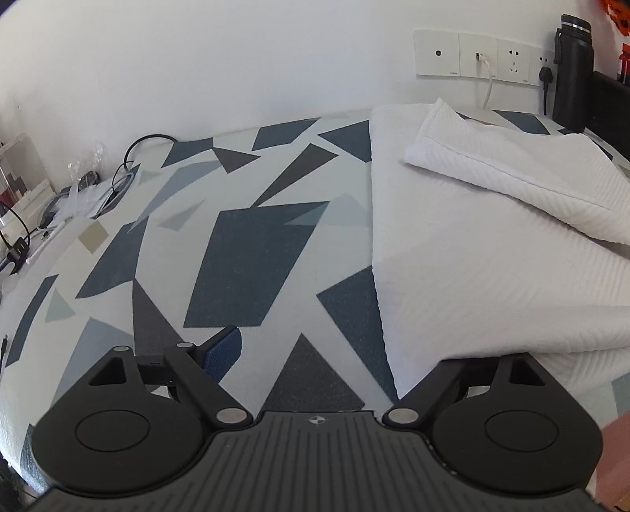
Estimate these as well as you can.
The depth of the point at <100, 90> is 41.9 centimetres.
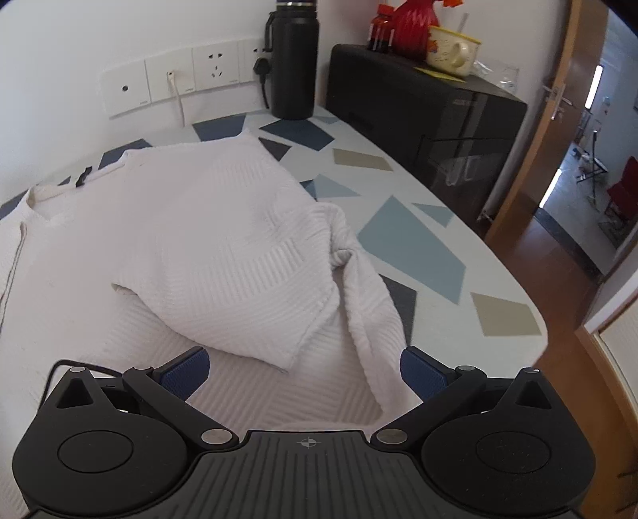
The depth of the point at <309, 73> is 44.4 centimetres.
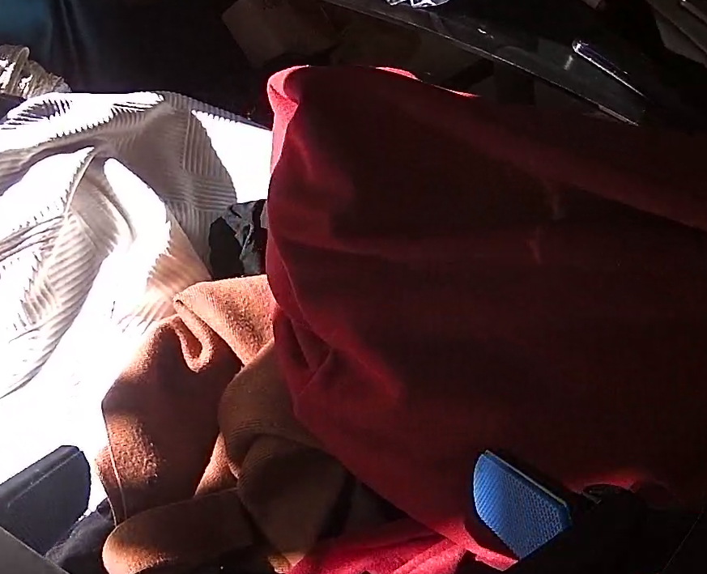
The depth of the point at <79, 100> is 47.7 centimetres.
